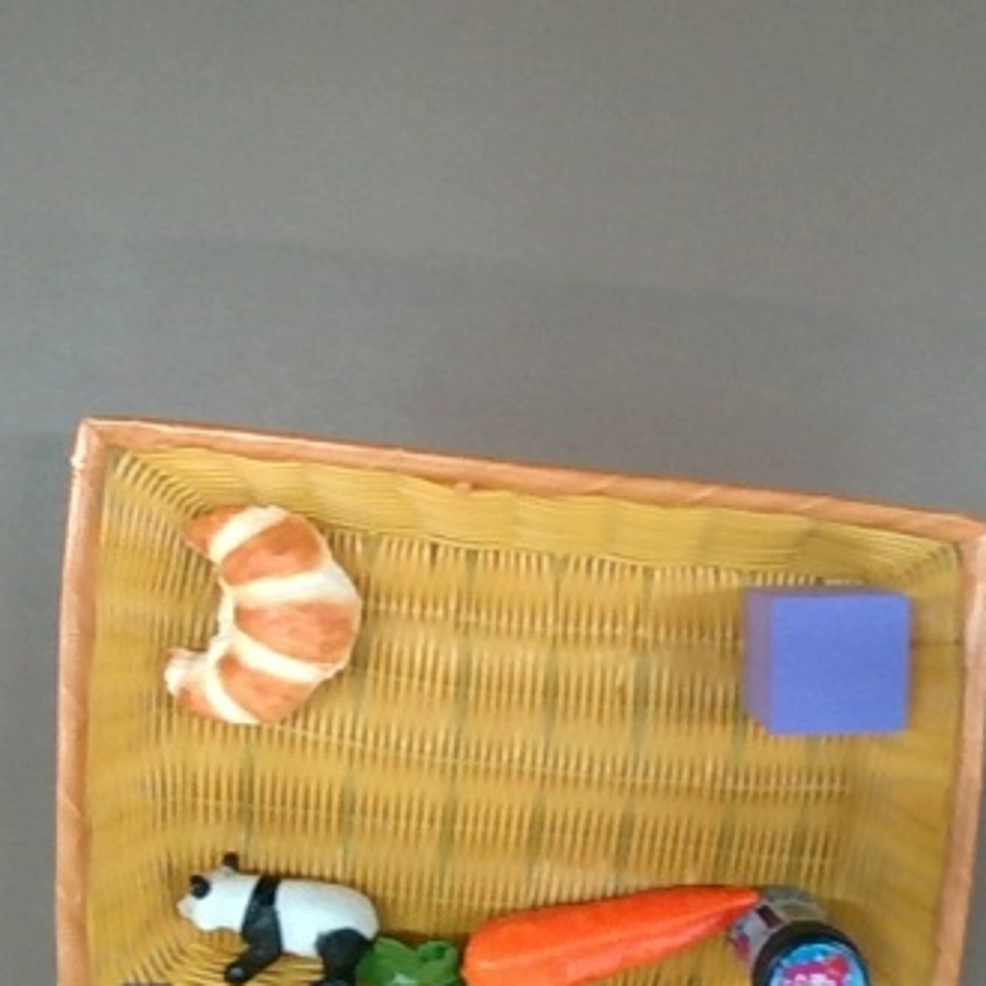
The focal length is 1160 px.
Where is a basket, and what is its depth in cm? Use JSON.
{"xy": [533, 736], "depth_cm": 56.0}
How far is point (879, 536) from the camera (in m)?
0.51
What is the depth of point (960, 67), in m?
0.55
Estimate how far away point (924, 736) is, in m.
0.53
